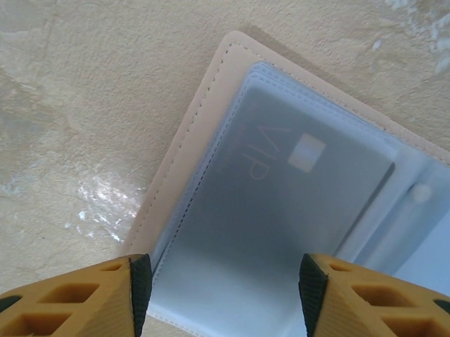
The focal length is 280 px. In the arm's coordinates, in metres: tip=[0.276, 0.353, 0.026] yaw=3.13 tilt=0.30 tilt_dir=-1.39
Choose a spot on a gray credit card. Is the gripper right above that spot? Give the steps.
Gray credit card: at (281, 203)
Going straight down, the gripper lands at: (227, 250)
Offset right in the picture ≈ 0.020 m
Offset up in the picture ≈ 0.019 m
Picture right, in the arm's axes = (cos(yaw), sin(yaw)) = (cos(3.13), sin(3.13)) = (-1.000, 0.012)
Picture up, in the arm's axes = (-sin(yaw), cos(yaw)) = (-0.012, -1.000)
Move = offset right × picture right + offset up × picture up = 0.020 × (-1.000, 0.012) + 0.019 × (-0.012, -1.000) = (-0.020, -0.019) m
New position = tip + move = (0.276, 0.353) + (-0.020, -0.019) = (0.256, 0.334) m
Length of the move = √((-0.020)² + (-0.019)²) = 0.028 m
Lined up (within 0.02 m)? 0.028 ≥ 0.02, so no
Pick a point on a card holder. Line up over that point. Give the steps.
Card holder: at (188, 147)
Going straight down, the gripper lands at: (227, 250)
Offset right in the picture ≈ -0.013 m
Offset up in the picture ≈ 0.040 m
Picture right, in the arm's axes = (cos(yaw), sin(yaw)) = (cos(3.13), sin(3.13)) = (-1.000, 0.012)
Picture up, in the arm's axes = (-sin(yaw), cos(yaw)) = (-0.012, -1.000)
Move = offset right × picture right + offset up × picture up = -0.013 × (-1.000, 0.012) + 0.040 × (-0.012, -1.000) = (0.013, -0.040) m
New position = tip + move = (0.276, 0.353) + (0.013, -0.040) = (0.289, 0.313) m
Length of the move = √(0.013² + (-0.040)²) = 0.042 m
Already lined up (within 0.02 m)? 0.042 ≥ 0.02, so no
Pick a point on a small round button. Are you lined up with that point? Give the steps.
Small round button: at (420, 193)
Going straight down, the gripper lands at: (227, 250)
Offset right in the picture ≈ 0.067 m
Offset up in the picture ≈ 0.025 m
Picture right, in the arm's axes = (cos(yaw), sin(yaw)) = (cos(3.13), sin(3.13)) = (-1.000, 0.012)
Picture up, in the arm's axes = (-sin(yaw), cos(yaw)) = (-0.012, -1.000)
Move = offset right × picture right + offset up × picture up = 0.067 × (-1.000, 0.012) + 0.025 × (-0.012, -1.000) = (-0.067, -0.024) m
New position = tip + move = (0.276, 0.353) + (-0.067, -0.024) = (0.209, 0.329) m
Length of the move = √((-0.067)² + (-0.024)²) = 0.071 m
Lined up (within 0.02 m)? 0.071 ≥ 0.02, so no
